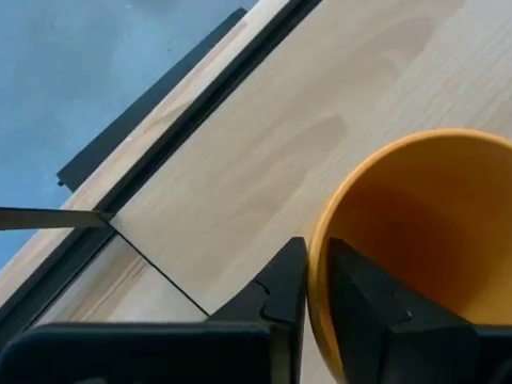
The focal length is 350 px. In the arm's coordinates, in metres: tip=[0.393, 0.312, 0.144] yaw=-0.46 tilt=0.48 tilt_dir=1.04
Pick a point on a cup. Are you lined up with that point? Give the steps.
Cup: pixel (458, 235)
Where the gripper would land: (301, 248)
Error right in the picture ~ 0.059 m
Error up in the picture ~ 0.007 m
Picture right, in the arm's axes = (cos(yaw), sin(yaw)) = (cos(-0.46), sin(-0.46)) = (0.896, -0.444)
Picture up, in the arm's axes = (-sin(yaw), cos(yaw)) = (0.444, 0.896)
Move = error right * picture right + error up * picture up = 0.059 * (0.896, -0.444) + 0.007 * (0.444, 0.896) = (0.056, -0.020) m
Goal = tip + move = (0.393, 0.312) + (0.056, -0.020) = (0.449, 0.292) m
Distance to move = sqrt(0.056**2 + (-0.020)**2) = 0.059 m
Lined up (within 0.02 m)? 0.059 >= 0.02, so no
